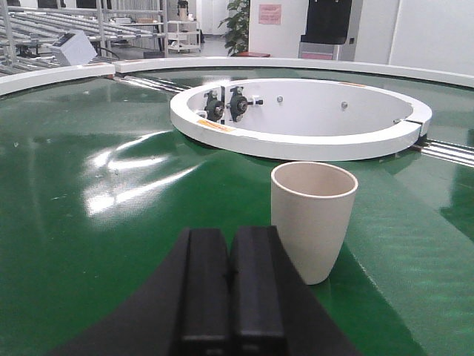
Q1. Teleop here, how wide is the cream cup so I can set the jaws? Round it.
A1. 7 cm

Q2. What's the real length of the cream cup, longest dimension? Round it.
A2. 12 cm

